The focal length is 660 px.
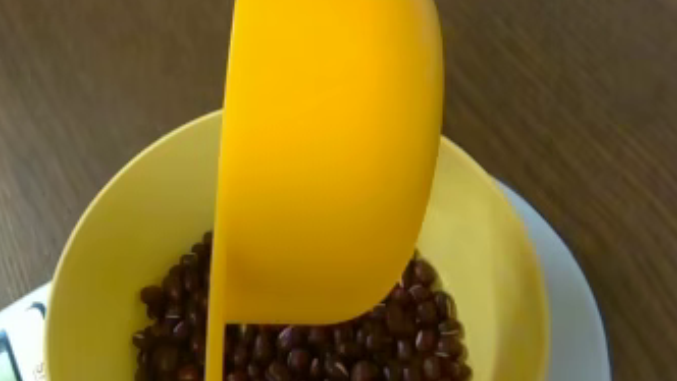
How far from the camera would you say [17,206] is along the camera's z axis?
0.893ft

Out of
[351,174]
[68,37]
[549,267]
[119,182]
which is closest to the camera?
[351,174]

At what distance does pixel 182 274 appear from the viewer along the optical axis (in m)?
0.197

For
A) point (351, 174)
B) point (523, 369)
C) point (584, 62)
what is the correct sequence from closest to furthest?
point (351, 174)
point (523, 369)
point (584, 62)

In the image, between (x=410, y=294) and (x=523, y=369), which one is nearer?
(x=523, y=369)

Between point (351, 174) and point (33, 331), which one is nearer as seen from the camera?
point (351, 174)

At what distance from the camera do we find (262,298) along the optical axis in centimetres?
10.6

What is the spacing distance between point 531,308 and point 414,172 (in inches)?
2.60

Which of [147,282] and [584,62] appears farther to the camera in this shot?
[584,62]

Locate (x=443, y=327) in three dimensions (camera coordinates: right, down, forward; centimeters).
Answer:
(2.9, 3.9, 19.2)

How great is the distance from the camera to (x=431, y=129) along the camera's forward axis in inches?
4.29

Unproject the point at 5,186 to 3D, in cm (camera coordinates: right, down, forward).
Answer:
(-15.0, -0.2, 27.8)

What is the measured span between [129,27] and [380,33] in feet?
0.812

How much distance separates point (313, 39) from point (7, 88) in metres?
0.260

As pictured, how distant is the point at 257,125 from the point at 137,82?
0.224 meters

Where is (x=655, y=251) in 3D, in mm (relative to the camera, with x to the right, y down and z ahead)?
(108, 22, 249)

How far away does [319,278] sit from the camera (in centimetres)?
10.6

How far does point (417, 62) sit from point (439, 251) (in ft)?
0.313

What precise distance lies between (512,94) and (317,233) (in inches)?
7.96

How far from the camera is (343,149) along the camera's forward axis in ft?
0.331

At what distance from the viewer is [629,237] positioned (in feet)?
0.828

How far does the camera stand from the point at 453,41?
0.301m

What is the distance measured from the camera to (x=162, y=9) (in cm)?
32.4
